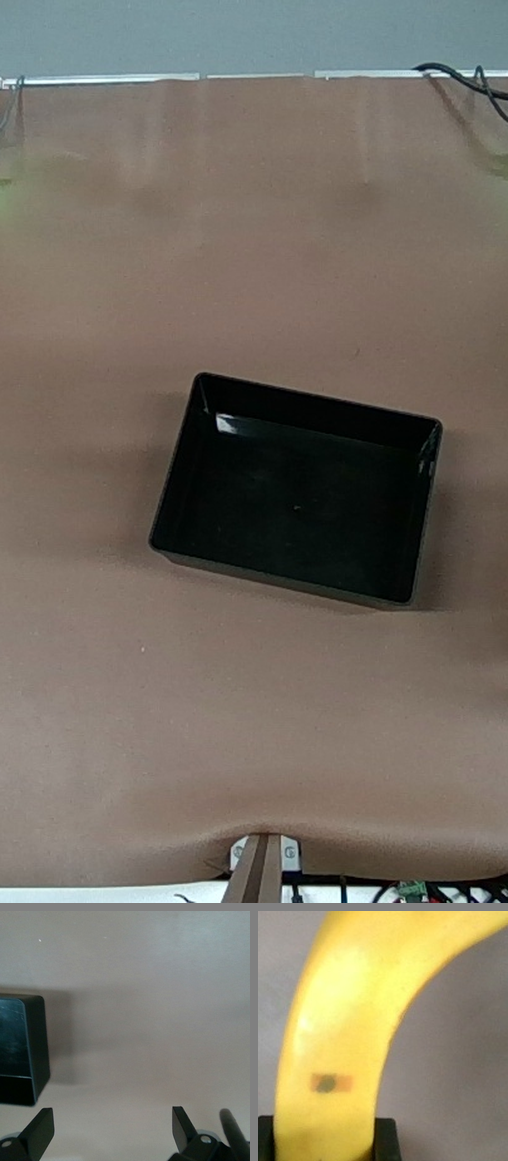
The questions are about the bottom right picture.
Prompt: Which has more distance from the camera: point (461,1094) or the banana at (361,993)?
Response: Point (461,1094)

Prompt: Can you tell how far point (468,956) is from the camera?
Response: 296 mm

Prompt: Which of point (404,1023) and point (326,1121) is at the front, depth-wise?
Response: Point (326,1121)

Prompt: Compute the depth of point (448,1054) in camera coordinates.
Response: 308 mm

